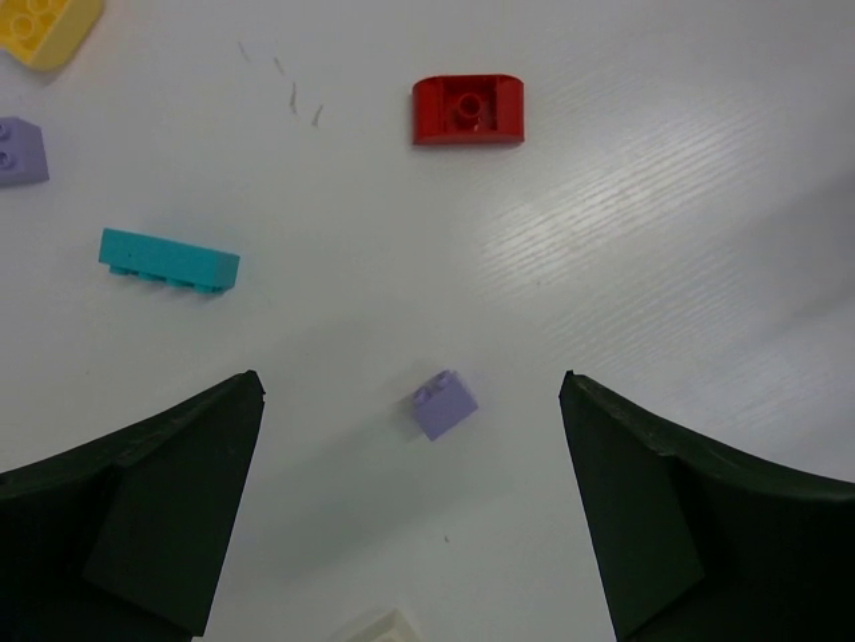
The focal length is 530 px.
Operator: If the image were flipped so that up becomes down, which side of the cyan lego at (206, 270) would the purple cube at (22, 146) be on, left or right?
[1] right
[2] left
Robot: [2] left
Operator: In a y-up frame laid over the photo, is the y component of the offset vector from the purple cube at (22, 146) toward the small purple lego at (444, 401) negative or positive?
[1] negative
[2] positive
Robot: [1] negative
Operator: Suppose the small purple lego at (444, 401) is moved to where the cyan lego at (206, 270) now sits. Which way does it go in the image, right or left?
[1] left
[2] right
Robot: [1] left
Operator: If a gripper meant to grasp the rightmost of the small purple lego at (444, 401) or the purple cube at (22, 146) in the image slipped onto the other one, which did it end up grasping?
[1] the purple cube
[2] the small purple lego
Robot: [1] the purple cube
Operator: Tearing strips off a print of this image starting at its top, which of the small purple lego at (444, 401) or the purple cube at (22, 146) is torn away first?
[1] the purple cube
[2] the small purple lego
Robot: [1] the purple cube
